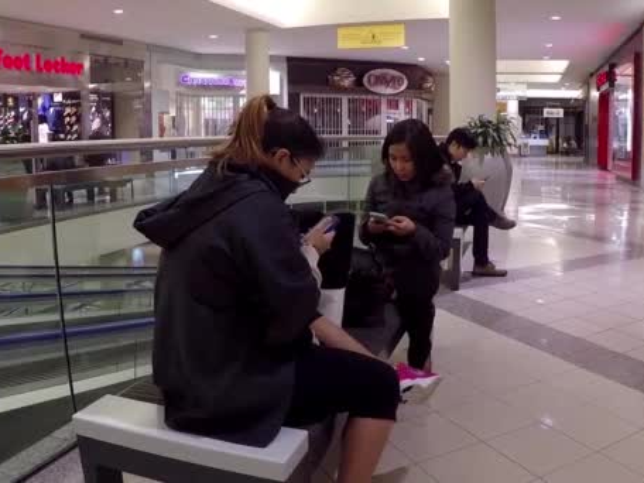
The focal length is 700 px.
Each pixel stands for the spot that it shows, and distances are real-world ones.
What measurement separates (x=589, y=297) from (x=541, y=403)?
7.31 feet

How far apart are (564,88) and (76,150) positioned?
36.3 m

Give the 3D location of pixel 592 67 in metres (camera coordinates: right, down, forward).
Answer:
(8.89, -5.74, 23.13)

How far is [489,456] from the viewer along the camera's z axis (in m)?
2.60

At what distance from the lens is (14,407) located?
2821 millimetres

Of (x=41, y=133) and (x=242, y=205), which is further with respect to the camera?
(x=41, y=133)

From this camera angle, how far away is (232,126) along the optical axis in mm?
1779

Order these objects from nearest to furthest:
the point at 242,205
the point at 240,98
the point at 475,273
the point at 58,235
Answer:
the point at 242,205 < the point at 58,235 < the point at 475,273 < the point at 240,98

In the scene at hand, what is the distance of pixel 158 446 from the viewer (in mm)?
1601

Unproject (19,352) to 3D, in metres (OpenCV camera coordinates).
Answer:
(-1.36, 0.50, 3.10)

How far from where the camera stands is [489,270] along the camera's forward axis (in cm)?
580

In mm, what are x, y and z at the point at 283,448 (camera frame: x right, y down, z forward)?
(-87, 461, 1550)

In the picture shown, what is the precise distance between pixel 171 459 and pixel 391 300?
1753mm

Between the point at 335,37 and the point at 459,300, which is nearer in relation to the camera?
the point at 459,300

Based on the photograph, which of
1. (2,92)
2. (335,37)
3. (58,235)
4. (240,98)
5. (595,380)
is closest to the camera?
(58,235)

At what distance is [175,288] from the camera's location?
61.5 inches

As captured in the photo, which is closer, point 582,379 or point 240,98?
point 582,379

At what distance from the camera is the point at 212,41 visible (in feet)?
48.2

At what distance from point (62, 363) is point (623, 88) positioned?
1863 centimetres

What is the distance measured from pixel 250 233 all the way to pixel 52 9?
33.7 ft

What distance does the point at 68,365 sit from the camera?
8.32 feet

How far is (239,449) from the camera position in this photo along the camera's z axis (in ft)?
5.03

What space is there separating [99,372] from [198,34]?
11791 millimetres
